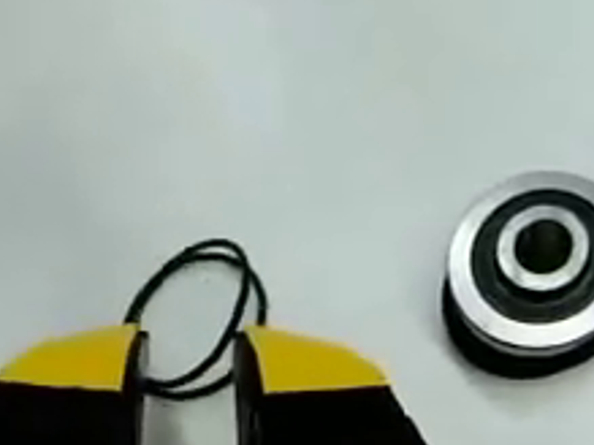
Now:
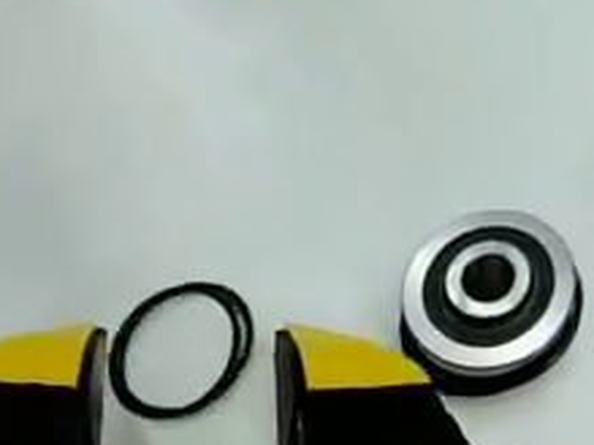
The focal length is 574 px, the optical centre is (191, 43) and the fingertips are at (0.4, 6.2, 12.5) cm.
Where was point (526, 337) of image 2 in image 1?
[584, 313]
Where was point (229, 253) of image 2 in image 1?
[251, 219]
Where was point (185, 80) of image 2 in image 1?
[202, 38]
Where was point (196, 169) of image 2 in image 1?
[215, 130]
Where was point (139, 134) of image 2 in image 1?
[155, 95]
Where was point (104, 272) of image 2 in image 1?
[124, 242]
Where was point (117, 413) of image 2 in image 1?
[152, 405]
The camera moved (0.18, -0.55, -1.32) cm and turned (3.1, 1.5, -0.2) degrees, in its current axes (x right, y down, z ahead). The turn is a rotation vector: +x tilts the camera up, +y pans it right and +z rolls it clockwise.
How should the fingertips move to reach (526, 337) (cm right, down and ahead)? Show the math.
In image 1: (584, 313)
Lens distortion: too large to triangulate
Estimated depth ≈ 9.3 cm
Right of the camera ≈ 7.0 cm
Down from the camera ≈ 6.1 cm
Offset = (right, down, depth) − fingertips = (7.0, 6.1, 9.3) − (0.4, 6.2, 12.5) = (6.6, -0.1, -3.2) cm
Between the fingers? no
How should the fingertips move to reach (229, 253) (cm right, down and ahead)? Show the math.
In image 1: (251, 219)
Lens distortion: small
With the camera's turn undone = (251, 219) rotated by (-3.1, -1.5, 0.2) degrees = (236, 253)
Disparity in x = 236 − 229 = 7 px, too small to triangulate
Estimated depth ≈ 17.0 cm
Right of the camera ≈ 1.2 cm
Down from the camera ≈ 6.5 cm
Offset = (right, down, depth) − fingertips = (1.2, 6.5, 17.0) − (0.4, 6.2, 12.5) = (0.8, 0.3, 4.5) cm
Between the fingers? no
